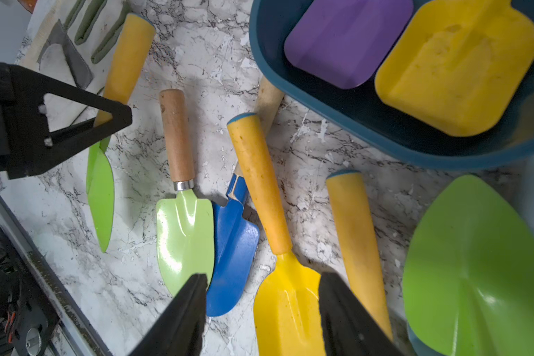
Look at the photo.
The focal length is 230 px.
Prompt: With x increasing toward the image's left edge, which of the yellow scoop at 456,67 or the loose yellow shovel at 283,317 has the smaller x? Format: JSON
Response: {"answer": "the yellow scoop"}

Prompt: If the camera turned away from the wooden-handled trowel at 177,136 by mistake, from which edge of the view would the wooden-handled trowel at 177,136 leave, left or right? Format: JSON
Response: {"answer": "left"}

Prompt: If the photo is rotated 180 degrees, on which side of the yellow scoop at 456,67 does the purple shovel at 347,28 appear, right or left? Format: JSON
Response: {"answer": "right"}

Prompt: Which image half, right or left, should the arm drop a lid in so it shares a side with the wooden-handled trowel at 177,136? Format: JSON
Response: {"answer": "left"}

